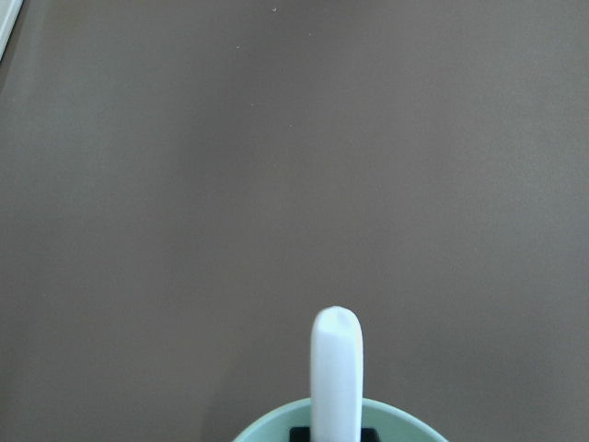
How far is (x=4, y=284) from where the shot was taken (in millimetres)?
316

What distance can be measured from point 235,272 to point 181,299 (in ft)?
0.131

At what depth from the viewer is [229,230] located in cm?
29.2

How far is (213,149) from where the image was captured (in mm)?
318

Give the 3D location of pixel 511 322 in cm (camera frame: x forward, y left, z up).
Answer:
(23.5, -11.9, -5.7)

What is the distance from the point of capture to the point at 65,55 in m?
0.387

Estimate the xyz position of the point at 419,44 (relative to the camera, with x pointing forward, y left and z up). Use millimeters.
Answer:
(310, -90, 127)

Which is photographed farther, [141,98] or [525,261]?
[141,98]

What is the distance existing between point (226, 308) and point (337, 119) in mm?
151

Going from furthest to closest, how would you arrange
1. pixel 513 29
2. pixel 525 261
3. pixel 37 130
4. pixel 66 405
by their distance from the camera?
pixel 37 130
pixel 513 29
pixel 66 405
pixel 525 261

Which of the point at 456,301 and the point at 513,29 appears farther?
the point at 513,29

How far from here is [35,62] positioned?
393mm

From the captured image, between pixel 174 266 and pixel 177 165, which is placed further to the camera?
pixel 177 165

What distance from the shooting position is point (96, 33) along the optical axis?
388mm

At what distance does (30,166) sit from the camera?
35.0 centimetres

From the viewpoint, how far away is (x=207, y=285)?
0.281 metres

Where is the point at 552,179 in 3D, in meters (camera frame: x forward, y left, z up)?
(0.257, -0.155, 0.024)

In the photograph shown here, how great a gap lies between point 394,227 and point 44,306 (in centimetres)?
25.0

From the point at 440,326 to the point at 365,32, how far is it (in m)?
0.220

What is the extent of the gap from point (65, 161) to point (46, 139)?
33mm

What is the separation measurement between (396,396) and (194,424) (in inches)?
4.70

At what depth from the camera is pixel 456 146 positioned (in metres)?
0.277

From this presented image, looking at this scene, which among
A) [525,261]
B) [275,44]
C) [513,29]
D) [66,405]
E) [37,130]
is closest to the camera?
[525,261]
